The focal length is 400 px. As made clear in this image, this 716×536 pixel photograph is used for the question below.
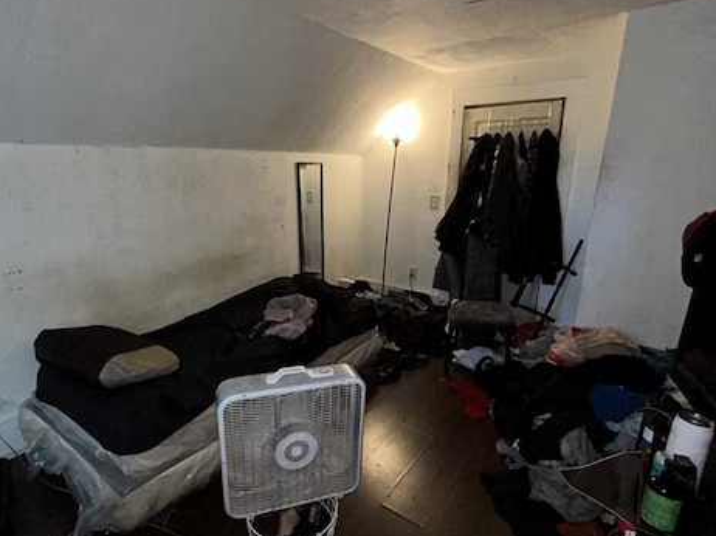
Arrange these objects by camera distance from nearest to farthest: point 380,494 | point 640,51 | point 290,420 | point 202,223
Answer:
point 290,420
point 380,494
point 640,51
point 202,223

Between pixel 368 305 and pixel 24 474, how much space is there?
187 cm

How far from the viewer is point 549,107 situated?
2.95 meters

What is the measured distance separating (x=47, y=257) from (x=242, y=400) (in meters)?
1.38

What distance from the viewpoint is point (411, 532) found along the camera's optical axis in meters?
1.51

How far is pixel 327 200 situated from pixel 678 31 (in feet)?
7.61

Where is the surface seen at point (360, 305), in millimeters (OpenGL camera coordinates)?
(-4, -233, -2456)

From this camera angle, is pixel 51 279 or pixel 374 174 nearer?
pixel 51 279

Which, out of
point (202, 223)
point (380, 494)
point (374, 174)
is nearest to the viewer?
point (380, 494)

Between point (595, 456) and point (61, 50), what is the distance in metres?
2.54

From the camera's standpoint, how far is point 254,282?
2908 mm

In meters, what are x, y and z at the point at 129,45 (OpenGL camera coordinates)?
(-0.92, 0.89, -1.53)

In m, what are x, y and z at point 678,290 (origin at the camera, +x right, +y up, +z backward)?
(1.53, -0.11, -2.11)

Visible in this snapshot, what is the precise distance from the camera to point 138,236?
2094 mm

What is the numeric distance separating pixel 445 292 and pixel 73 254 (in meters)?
2.70

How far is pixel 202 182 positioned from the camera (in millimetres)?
2417

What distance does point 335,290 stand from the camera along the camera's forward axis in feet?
8.74

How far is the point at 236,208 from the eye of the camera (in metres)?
2.66

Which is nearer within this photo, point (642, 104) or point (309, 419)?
point (309, 419)

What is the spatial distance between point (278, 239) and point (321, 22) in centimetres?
150

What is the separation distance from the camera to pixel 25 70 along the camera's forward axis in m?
1.36

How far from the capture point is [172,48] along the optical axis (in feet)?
5.46

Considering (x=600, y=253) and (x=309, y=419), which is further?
(x=600, y=253)
